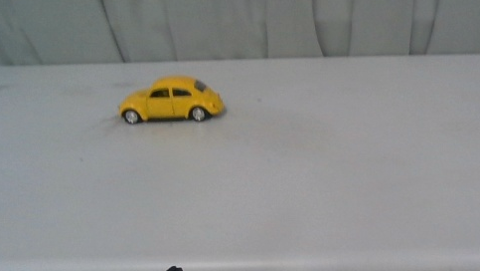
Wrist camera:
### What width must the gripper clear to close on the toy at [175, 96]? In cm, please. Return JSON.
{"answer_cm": 4.9}

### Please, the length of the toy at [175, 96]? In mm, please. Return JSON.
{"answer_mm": 111}

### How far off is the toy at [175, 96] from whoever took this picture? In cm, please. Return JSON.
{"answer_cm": 46.0}

